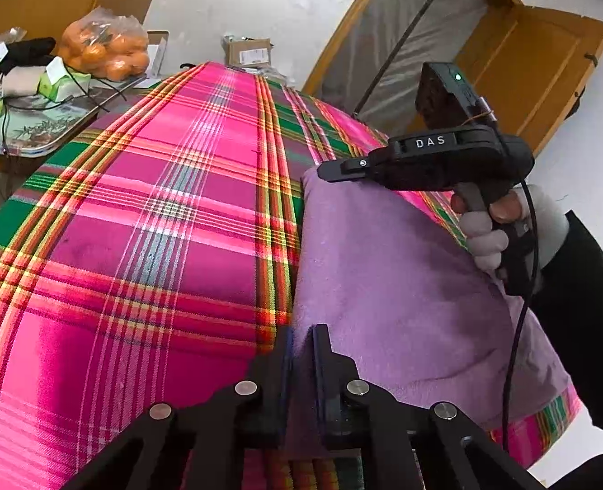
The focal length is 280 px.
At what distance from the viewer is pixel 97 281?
4.07 inches

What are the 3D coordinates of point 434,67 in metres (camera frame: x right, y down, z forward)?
(0.111, -0.154, 0.183)

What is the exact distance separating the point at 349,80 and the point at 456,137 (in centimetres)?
170.4

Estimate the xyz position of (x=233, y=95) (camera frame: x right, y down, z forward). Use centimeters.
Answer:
(-10.0, -22.4, 36.6)

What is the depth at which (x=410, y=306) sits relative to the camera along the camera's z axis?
0.549ft

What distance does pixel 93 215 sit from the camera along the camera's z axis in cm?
12.5

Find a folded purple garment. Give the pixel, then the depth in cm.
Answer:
(398, 285), 17.4 cm

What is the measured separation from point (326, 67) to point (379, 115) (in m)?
0.630

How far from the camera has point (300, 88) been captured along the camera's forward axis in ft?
4.322

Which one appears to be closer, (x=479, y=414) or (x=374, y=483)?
(x=374, y=483)

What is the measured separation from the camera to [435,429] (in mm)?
57

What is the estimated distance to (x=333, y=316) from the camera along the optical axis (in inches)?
5.36

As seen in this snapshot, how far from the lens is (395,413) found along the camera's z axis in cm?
6.4

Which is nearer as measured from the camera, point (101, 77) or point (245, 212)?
point (245, 212)

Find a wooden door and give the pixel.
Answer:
(529, 73)

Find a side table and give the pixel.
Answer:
(22, 132)

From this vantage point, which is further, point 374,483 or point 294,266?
point 294,266

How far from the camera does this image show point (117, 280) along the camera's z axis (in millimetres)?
109

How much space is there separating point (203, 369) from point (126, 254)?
70mm

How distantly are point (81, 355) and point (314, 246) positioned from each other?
0.135 metres
